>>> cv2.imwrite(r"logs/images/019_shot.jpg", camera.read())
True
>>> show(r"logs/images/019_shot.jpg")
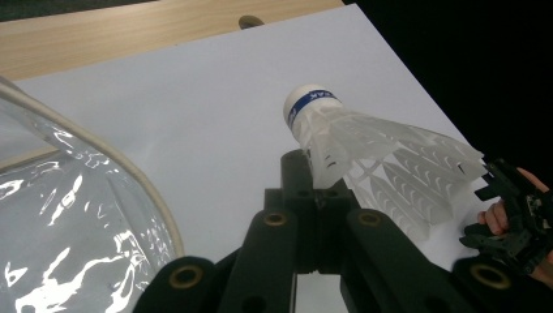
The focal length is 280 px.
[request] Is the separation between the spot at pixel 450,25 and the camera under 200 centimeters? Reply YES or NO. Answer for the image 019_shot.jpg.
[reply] YES
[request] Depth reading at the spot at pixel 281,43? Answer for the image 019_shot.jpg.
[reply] Depth: 47 centimeters.
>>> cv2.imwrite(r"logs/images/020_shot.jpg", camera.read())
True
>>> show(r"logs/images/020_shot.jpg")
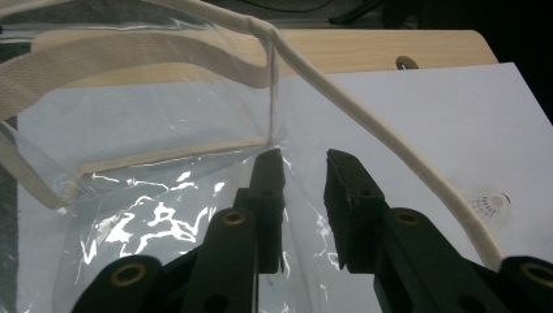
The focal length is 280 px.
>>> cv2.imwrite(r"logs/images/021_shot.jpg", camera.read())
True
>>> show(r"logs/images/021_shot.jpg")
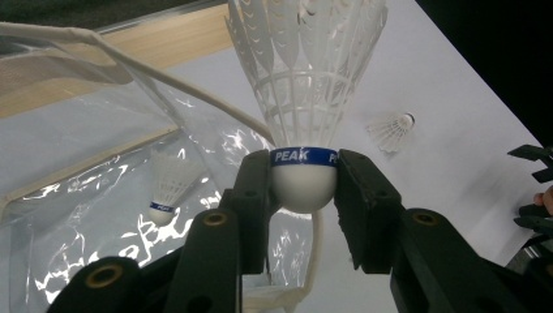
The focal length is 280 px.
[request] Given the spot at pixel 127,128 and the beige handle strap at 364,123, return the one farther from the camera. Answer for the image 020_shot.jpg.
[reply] It's the spot at pixel 127,128.
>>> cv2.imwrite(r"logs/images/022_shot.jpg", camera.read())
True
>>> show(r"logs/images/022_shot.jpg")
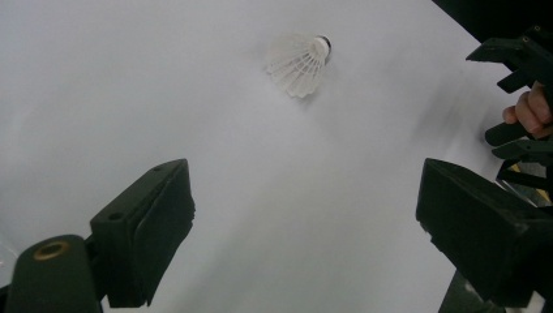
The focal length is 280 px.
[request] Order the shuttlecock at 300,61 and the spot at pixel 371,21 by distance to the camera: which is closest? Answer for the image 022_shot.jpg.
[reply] I'd say the shuttlecock at 300,61.
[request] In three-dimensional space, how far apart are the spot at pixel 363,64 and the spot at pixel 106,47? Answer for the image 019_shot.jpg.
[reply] 41 centimeters or so.
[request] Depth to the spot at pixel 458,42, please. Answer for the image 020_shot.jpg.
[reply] It's about 57 centimeters away.
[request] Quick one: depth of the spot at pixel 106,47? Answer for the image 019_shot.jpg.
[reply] Depth: 38 centimeters.
